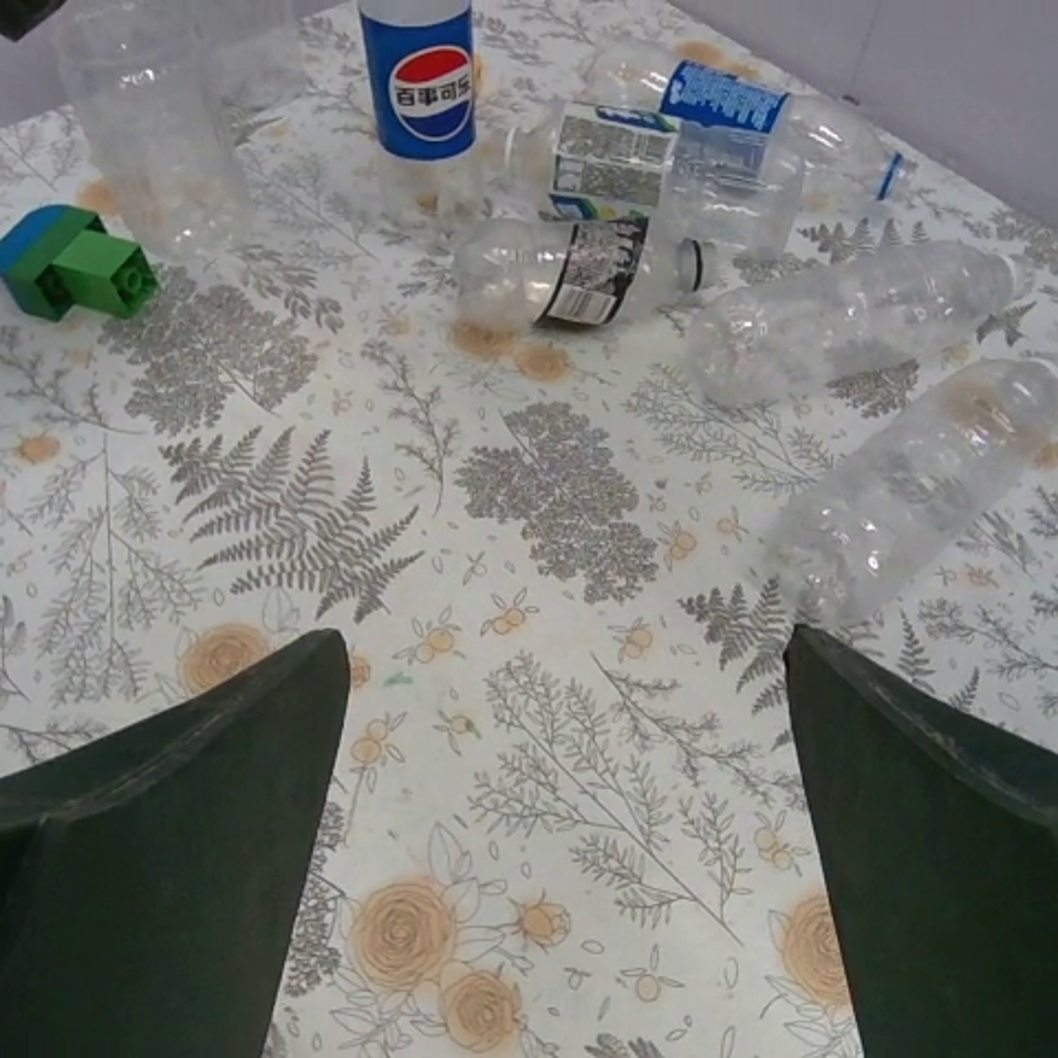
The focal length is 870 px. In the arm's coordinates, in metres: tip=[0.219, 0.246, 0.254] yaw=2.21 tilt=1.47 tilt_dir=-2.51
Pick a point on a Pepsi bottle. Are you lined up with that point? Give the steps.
Pepsi bottle: at (419, 42)
Going straight down, the gripper lands at: (554, 919)
Offset right in the image ≈ -0.076 m
Offset up in the image ≈ 0.390 m
Image right, in the arm's axes = (cos(yaw), sin(yaw)) = (cos(2.21), sin(2.21)) = (-0.597, 0.803)
Image up, in the arm's axes = (-sin(yaw), cos(yaw)) = (-0.803, -0.597)
Move = offset right * image right + offset up * image up = -0.076 * (-0.597, 0.803) + 0.390 * (-0.803, -0.597) = (-0.268, -0.294) m
Target = tip + move = (0.219, 0.246) + (-0.268, -0.294) = (-0.049, -0.048) m
Length of the move = sqrt((-0.268)^2 + (-0.294)^2) = 0.398 m
Lined up (within 0.02 m)? 0.398 >= 0.02, so no
